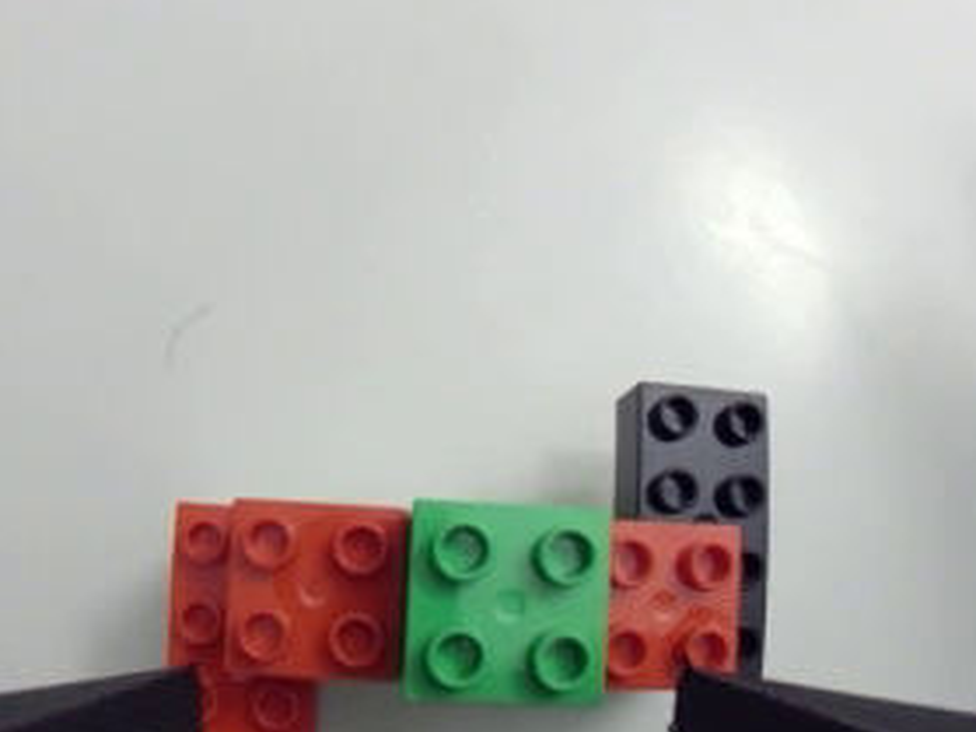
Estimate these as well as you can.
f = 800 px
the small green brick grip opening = 3.1 centimetres
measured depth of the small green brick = 12.0 centimetres
